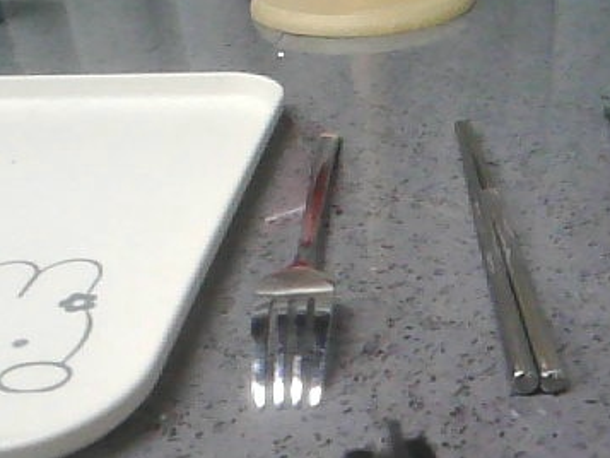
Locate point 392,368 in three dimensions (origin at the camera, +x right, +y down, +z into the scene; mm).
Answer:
(24, 39, 232)

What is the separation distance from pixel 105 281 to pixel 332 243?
7.8cm

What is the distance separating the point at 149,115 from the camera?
16.58 inches

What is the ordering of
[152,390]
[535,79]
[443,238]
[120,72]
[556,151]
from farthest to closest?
[120,72], [535,79], [556,151], [443,238], [152,390]

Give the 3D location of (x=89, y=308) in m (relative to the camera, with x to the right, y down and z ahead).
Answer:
(-0.068, 0.025, 0.273)

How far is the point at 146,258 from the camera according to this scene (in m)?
0.297

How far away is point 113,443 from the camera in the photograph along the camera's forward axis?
0.713ft

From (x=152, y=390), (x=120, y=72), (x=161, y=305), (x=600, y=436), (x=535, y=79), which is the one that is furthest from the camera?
(x=120, y=72)

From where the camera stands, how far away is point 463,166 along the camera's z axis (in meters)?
0.338

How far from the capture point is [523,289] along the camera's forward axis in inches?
10.00

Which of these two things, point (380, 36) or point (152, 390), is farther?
point (380, 36)

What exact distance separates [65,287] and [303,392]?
0.100 m

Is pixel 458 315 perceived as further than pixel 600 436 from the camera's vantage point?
Yes

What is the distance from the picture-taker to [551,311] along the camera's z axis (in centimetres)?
24.9

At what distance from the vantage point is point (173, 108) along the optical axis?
42.8cm

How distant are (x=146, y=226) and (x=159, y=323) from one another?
66 mm

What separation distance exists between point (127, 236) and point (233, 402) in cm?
10.7

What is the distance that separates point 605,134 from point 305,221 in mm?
146

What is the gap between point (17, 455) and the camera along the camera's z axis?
7.90 inches

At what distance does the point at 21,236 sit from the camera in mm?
320

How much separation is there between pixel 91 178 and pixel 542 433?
22.7 centimetres

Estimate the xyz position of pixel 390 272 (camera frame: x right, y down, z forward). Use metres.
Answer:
(0.028, 0.014, 0.277)

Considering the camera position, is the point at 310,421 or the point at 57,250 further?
the point at 57,250
